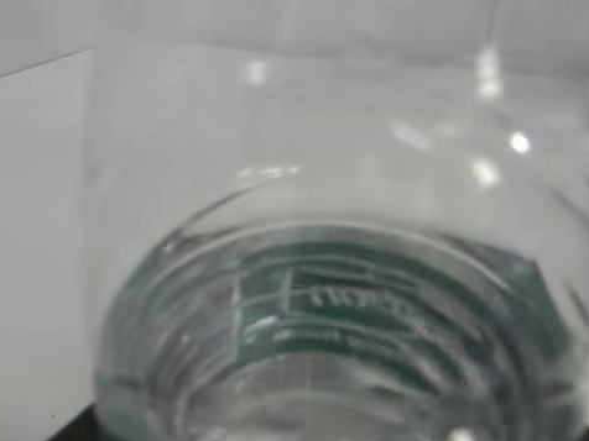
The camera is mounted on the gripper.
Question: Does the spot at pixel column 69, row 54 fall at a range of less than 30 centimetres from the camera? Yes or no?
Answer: no

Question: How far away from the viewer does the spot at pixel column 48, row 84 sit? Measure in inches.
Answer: ~18.1 inches

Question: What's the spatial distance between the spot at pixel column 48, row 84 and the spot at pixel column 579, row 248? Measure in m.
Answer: ~0.381 metres

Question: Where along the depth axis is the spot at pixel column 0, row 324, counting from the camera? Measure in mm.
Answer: ~214 millimetres

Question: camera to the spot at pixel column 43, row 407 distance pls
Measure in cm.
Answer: ~18.2 centimetres

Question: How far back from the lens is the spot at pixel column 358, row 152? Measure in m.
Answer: ~0.364 metres

